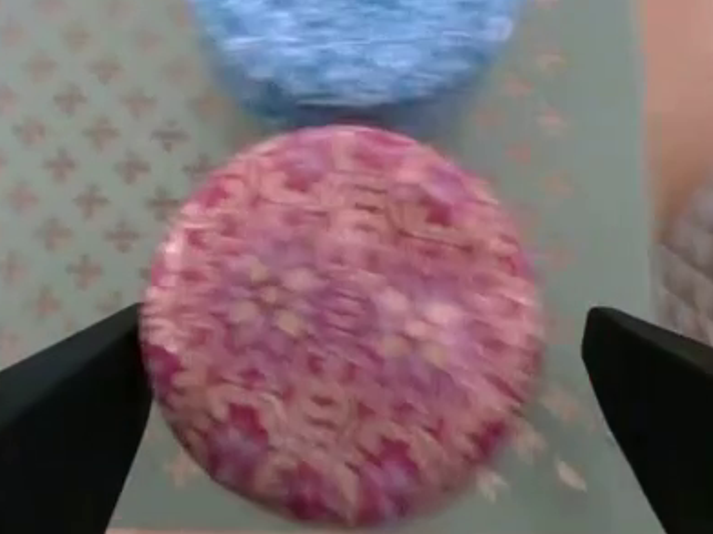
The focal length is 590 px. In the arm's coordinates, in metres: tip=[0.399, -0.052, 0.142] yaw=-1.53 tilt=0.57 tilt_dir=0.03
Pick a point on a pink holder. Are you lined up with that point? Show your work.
Pink holder: pixel (345, 310)
Spot straight below the gripper: (382, 336)
Error right in the picture ≈ -0.008 m
Error up in the picture ≈ 0.003 m
Picture right, in the arm's axes = (cos(yaw), sin(yaw)) = (cos(-1.53), sin(-1.53)) = (0.041, -0.999)
Picture up, in the arm's axes = (-sin(yaw), cos(yaw)) = (0.999, 0.041)
Move = error right × picture right + error up × picture up = -0.008 × (0.041, -0.999) + 0.003 × (0.999, 0.041) = (0.003, 0.008) m
New position = tip + move = (0.399, -0.052) + (0.003, 0.008) = (0.402, -0.044) m
Distance to move = √(0.003² + 0.008²) = 0.009 m
Lined up (within 0.02 m)? 0.009 < 0.02, so yes
